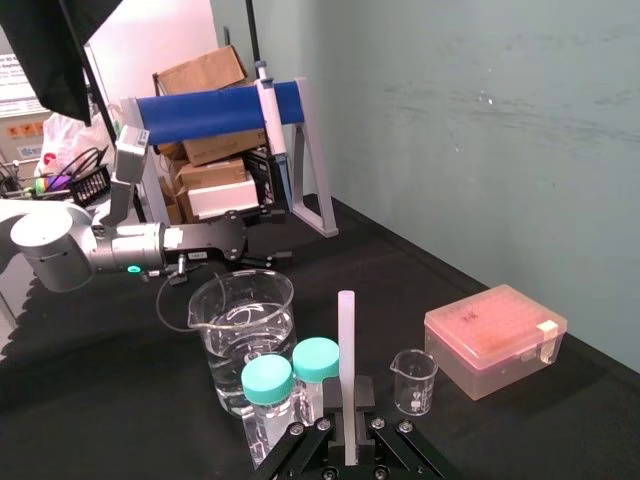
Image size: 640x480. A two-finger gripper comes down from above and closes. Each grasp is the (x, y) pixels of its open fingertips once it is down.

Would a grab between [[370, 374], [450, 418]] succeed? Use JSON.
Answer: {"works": true}

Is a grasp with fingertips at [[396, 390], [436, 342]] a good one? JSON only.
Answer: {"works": false, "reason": "finger_hits_object"}

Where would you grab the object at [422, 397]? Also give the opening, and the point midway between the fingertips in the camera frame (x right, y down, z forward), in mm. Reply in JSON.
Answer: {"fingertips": [[380, 382], [447, 389]], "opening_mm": 63, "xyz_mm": [86, 135, 378]}

